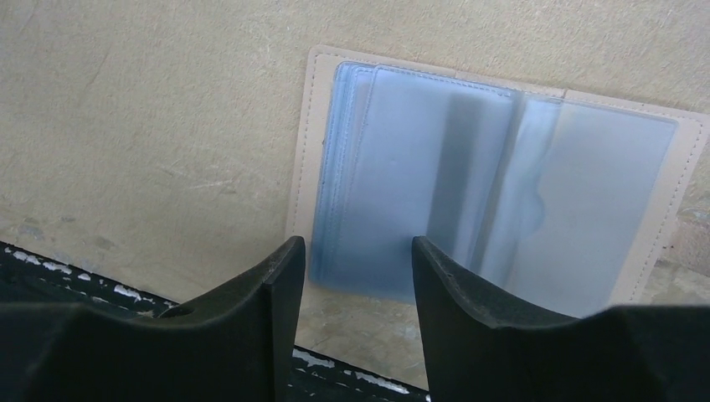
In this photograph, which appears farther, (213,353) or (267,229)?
(267,229)

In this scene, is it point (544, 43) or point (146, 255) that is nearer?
point (544, 43)

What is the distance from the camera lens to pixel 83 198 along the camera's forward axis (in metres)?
0.169

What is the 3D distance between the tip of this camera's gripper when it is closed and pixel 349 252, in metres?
0.021

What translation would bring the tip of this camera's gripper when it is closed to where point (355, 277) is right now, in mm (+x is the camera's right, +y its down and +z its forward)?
(-1, 18, 22)

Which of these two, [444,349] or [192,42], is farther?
[192,42]

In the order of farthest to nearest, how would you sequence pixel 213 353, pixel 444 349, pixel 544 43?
pixel 544 43, pixel 444 349, pixel 213 353

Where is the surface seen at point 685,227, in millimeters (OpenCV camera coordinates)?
(142, 9, 158)

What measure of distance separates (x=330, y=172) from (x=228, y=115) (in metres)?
0.050

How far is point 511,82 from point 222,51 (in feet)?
0.391

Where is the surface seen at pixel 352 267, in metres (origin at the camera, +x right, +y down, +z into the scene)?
(-0.004, 0.028, 0.171)

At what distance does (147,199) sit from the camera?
0.168m

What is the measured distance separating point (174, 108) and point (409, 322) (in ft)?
0.477

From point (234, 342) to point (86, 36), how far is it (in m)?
0.157

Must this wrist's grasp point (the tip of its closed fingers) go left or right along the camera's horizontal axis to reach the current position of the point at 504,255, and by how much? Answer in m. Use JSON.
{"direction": "right", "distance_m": 0.066}

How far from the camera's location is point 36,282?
179mm

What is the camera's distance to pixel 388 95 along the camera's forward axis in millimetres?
150

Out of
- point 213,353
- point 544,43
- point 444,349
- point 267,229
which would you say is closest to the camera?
point 213,353

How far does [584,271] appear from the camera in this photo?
0.165 meters

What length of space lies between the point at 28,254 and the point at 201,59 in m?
0.132

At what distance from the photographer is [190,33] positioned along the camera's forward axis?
0.148m

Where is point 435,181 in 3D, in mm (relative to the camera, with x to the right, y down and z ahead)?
(32, -11, 158)

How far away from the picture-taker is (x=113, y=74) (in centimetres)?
15.4

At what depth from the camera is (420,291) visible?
0.423 feet

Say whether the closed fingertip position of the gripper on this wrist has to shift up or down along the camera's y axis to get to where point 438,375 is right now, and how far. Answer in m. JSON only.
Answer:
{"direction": "down", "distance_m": 0.032}

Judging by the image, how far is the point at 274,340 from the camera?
95 mm

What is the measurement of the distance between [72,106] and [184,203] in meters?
0.063
